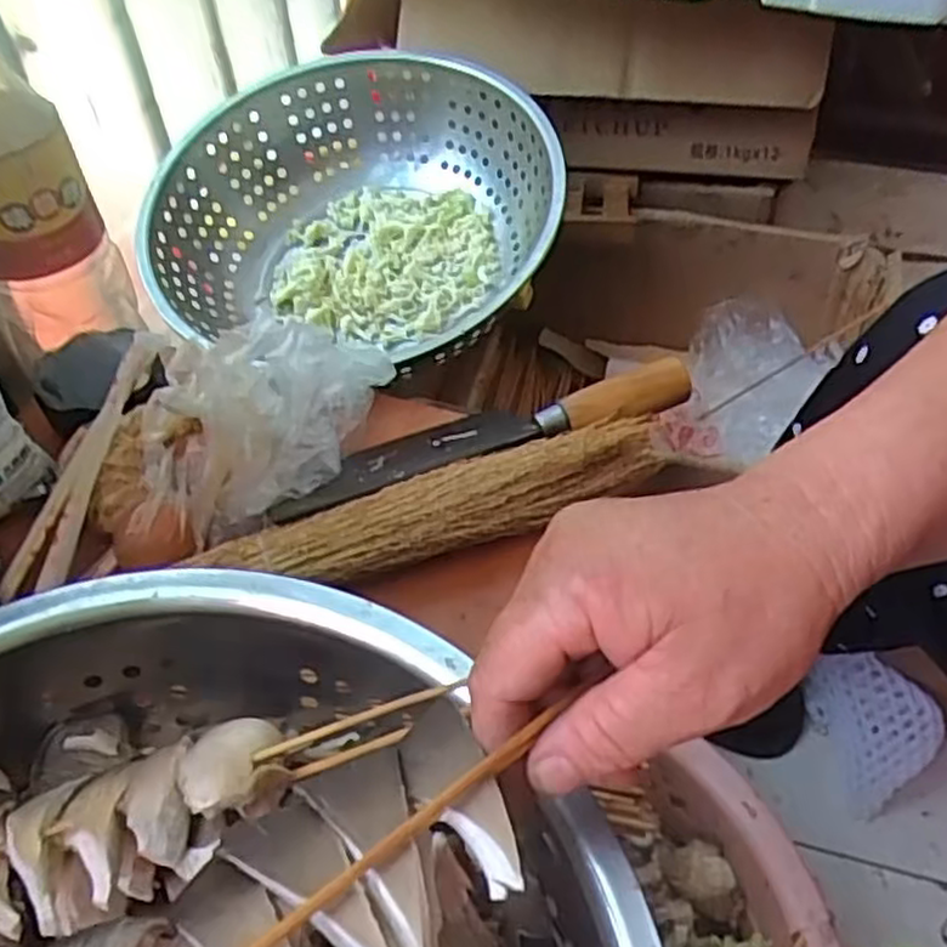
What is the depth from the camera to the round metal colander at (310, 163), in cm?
71.6
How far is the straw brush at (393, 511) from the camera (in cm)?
49.8
